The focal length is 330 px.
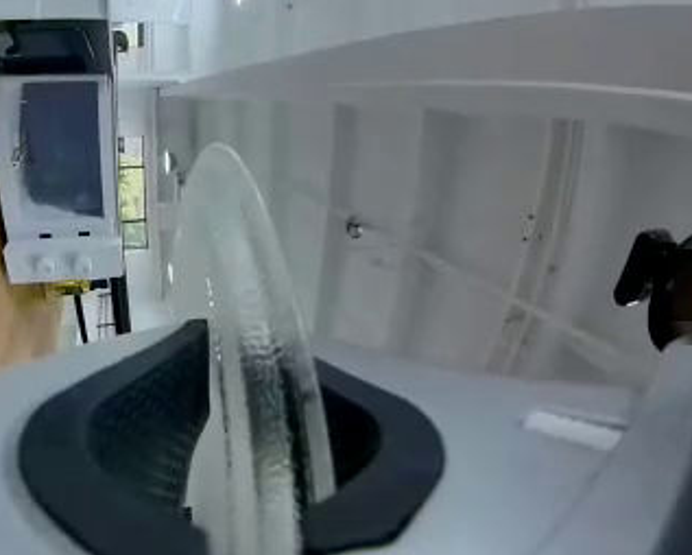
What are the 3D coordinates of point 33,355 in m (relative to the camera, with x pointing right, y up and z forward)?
(-0.730, -0.263, 0.608)

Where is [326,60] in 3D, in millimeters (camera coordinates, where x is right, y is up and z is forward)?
(-38, 1191, 1605)

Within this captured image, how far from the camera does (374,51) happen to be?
133.5 cm

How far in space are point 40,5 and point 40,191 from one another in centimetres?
47.5

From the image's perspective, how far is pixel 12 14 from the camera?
0.323ft

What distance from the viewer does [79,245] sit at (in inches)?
20.04

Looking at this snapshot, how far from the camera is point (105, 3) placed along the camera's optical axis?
14.0 centimetres

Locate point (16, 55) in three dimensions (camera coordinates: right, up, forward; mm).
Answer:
(-424, 272, 216)

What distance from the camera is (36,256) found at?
1.492 feet

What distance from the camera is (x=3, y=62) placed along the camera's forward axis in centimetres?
23.0

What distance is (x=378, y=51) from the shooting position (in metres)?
1.315

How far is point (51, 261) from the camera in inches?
18.78

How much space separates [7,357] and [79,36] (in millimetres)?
645

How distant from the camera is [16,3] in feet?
0.314
